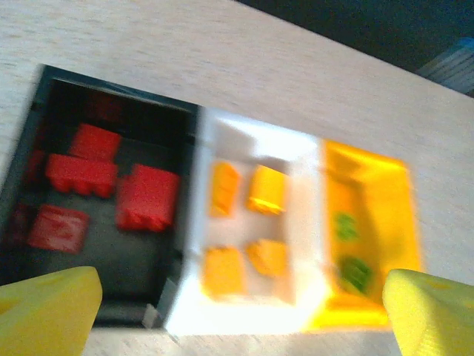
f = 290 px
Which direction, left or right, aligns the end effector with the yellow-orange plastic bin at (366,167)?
right
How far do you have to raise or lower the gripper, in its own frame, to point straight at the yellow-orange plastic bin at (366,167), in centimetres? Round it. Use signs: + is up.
-6
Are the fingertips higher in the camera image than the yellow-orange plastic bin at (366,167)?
no
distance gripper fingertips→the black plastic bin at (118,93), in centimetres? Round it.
18
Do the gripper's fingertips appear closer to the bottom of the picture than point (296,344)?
no
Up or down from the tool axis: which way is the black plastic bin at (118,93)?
up
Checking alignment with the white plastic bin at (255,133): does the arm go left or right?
right
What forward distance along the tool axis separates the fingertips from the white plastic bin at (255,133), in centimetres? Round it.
19
